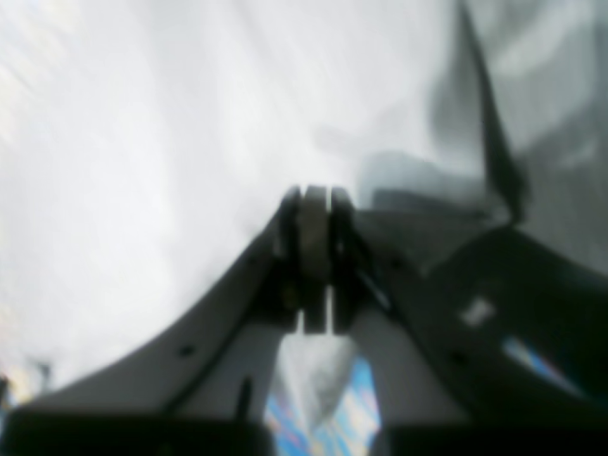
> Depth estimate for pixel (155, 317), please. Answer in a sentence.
Relative to the camera, pixel (155, 317) sits at a depth of 30cm.
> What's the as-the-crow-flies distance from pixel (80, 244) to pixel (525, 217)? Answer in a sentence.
The direct distance between pixel (80, 244) and pixel (525, 217) works out to 40cm.
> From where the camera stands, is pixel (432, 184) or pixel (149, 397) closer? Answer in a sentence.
In the depth comparison of pixel (432, 184) and pixel (149, 397), the closer one is pixel (149, 397).
